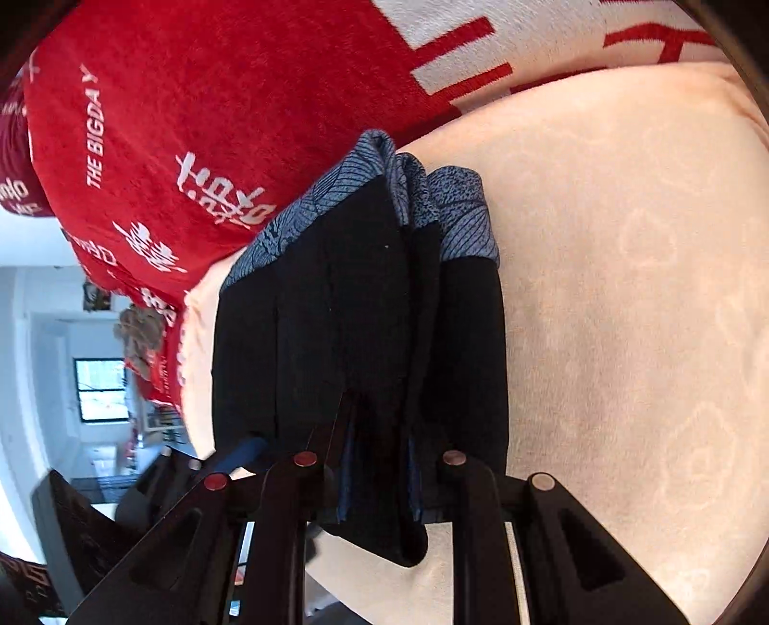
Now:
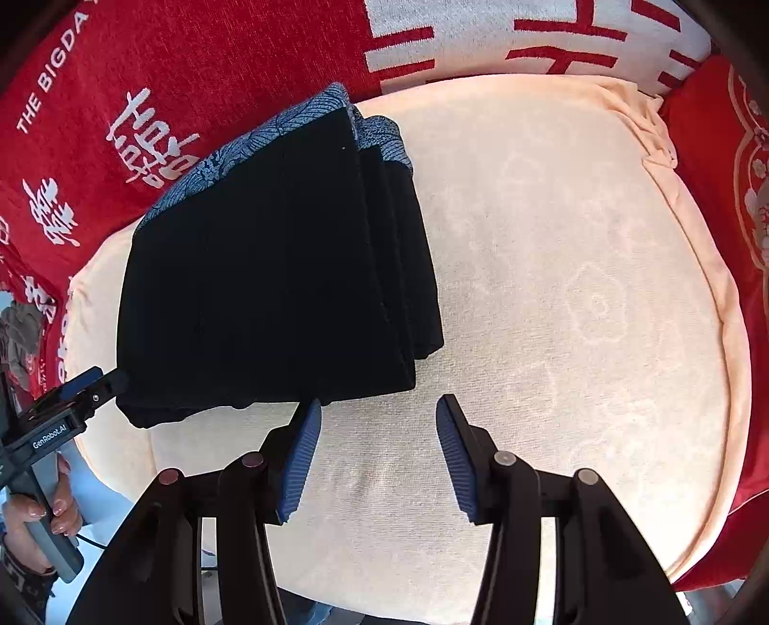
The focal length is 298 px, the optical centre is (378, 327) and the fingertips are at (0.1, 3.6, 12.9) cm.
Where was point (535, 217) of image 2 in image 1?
[657, 328]
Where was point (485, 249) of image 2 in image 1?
[585, 375]
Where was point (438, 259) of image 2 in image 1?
[521, 384]
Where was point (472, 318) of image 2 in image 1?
[549, 463]
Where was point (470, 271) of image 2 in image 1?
[560, 404]
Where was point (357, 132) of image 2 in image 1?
[408, 205]
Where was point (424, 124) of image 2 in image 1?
[518, 163]
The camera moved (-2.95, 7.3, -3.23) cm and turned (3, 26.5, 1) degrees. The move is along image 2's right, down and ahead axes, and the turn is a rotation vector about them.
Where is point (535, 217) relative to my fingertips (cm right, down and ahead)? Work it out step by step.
In image 1: (657, 328)
Lens distortion: too large to triangulate
Depth ≈ 15.8 cm
Right of the camera ≈ 9.8 cm
Down from the camera ≈ -6.9 cm
Offset = (right, down, depth) - fingertips = (9.8, -6.9, 15.8) - (0.1, 3.6, 12.9) = (9.7, -10.5, 2.9) cm
Between the fingers? no
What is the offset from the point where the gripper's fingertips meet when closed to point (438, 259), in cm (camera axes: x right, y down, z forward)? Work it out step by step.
In image 1: (521, 384)
Lens distortion: small
Without the rotation = (521, 384) rotated by (-3, -26.5, -1) degrees = (375, 393)
Shift in y = 393 - 259 = 134 px
Pixels from centre = 393 - 327 = 66 px
Depth = (focal length * move down - pixels from centre * move ahead) / shift = (298 * 7.3 - 66 * (-3.23)) / 134 = (2175.4 - (-213.18)) / 134 = 2388.58 / 134 = 17.8 cm
Right of the camera ≈ 3.7 cm
Down from the camera ≈ -4.2 cm
Offset = (right, down, depth) - fingertips = (3.7, -4.2, 17.8) - (0.1, 3.6, 12.9) = (3.6, -7.8, 4.9) cm
Between the fingers? no
